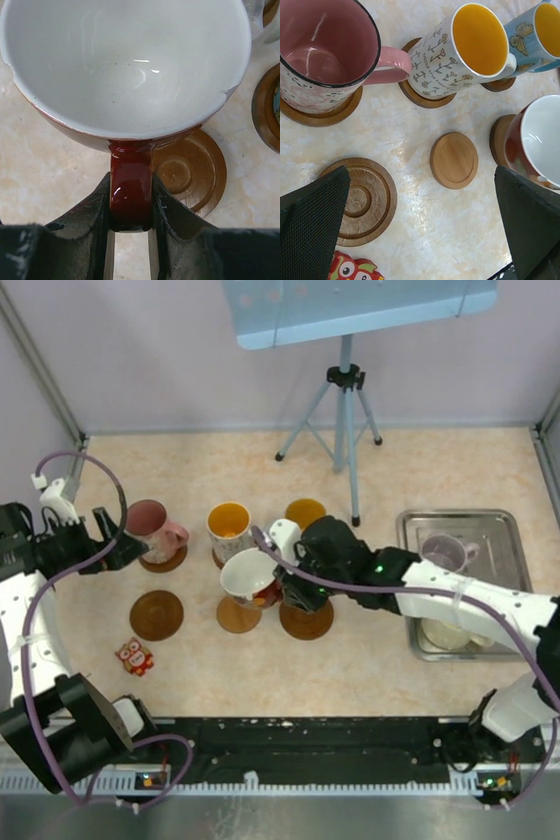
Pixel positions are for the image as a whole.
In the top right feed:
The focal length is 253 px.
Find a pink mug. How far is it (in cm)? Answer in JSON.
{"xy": [322, 53], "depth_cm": 30.2}
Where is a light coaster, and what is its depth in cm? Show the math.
Pixel: (454, 159)
Opposite edges: (453, 132), (453, 189)
Size in the image = 189 − 132 = 57 px
Physical size ≈ 8.9 cm
Depth = focal length × physical size / size in the image = 253 × 8.9 / 57 = 39.5 cm
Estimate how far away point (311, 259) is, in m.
0.10
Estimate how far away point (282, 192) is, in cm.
28.4
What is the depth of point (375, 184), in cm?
32.9
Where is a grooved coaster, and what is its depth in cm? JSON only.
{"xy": [365, 201], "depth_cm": 32.2}
